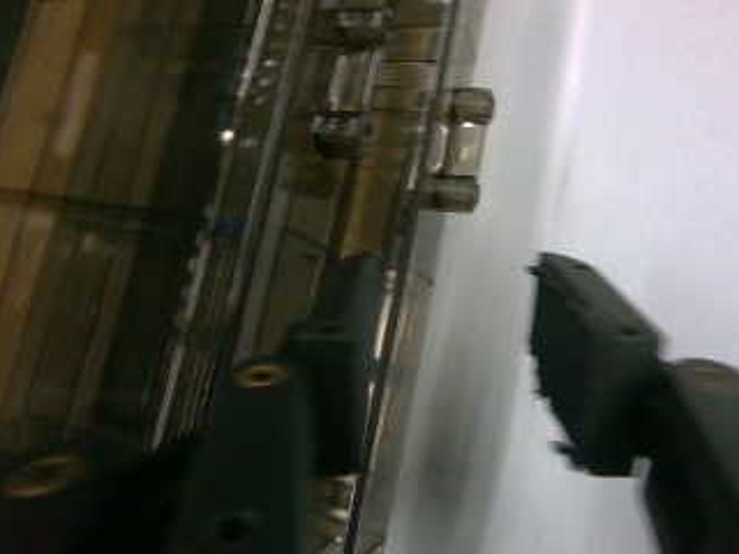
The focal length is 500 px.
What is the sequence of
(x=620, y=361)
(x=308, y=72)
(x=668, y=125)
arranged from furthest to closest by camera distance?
(x=668, y=125) → (x=308, y=72) → (x=620, y=361)

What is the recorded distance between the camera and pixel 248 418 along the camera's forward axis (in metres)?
0.064

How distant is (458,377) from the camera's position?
0.577 feet

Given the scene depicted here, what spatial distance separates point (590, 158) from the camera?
17.3 cm

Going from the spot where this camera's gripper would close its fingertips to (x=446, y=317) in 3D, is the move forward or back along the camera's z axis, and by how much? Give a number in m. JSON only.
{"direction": "forward", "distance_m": 0.069}

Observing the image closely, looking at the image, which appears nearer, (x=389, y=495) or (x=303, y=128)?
(x=303, y=128)

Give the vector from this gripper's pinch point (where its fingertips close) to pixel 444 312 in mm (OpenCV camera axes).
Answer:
(9, 5, 69)

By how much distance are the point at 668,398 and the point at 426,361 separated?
117mm

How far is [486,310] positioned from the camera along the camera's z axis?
17.7 cm

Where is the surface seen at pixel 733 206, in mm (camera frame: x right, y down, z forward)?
(119, -23, 154)

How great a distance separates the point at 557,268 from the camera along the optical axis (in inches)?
3.74

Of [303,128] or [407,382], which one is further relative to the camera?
[407,382]

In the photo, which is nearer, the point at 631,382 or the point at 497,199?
the point at 631,382

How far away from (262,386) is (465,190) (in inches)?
3.27

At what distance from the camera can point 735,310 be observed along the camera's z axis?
149 millimetres

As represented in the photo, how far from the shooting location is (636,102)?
0.561ft

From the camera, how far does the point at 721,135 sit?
0.522 ft

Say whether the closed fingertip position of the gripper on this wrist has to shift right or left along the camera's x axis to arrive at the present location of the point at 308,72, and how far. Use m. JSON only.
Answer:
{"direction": "left", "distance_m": 0.031}

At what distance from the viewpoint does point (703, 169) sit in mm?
159

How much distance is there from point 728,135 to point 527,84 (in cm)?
7.1

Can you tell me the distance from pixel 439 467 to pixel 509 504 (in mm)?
26

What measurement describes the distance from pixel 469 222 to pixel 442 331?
4.2cm

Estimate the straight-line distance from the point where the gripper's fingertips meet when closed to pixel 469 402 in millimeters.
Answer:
73

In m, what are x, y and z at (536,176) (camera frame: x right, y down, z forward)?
(0.061, -0.037, 0.179)

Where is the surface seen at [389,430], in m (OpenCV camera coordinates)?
(0.007, 0.052, 0.170)

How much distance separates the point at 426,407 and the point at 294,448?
0.126 m

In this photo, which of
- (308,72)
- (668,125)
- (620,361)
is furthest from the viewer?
(668,125)
